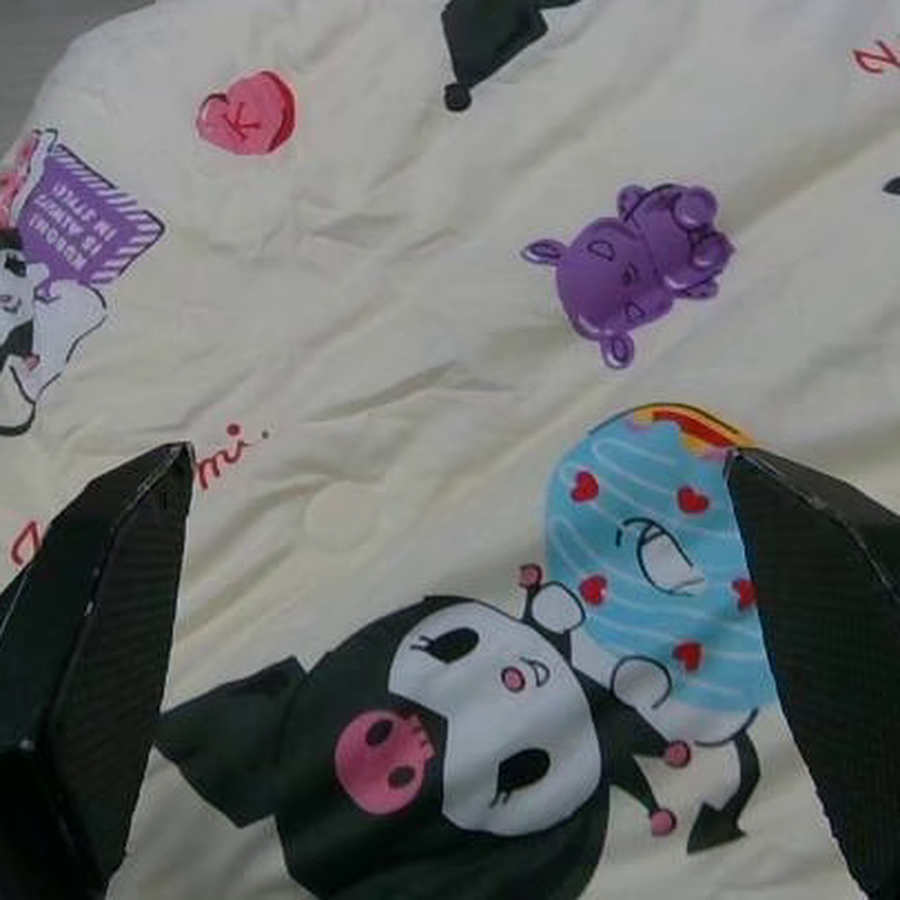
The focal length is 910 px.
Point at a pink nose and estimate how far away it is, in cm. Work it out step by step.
Location: (382, 745)
Endpoints: (336, 754), (423, 771)
Span in the image = sqrt((423 - 336)^2 + (771 - 754)^2) = 89 px
True span ≈ 3.5 cm
Depth = focal length * true span / span in the image = 910 * 3.5 / 89 = 35.8 cm
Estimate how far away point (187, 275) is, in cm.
54.5
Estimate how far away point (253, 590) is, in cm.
42.9
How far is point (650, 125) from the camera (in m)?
0.540
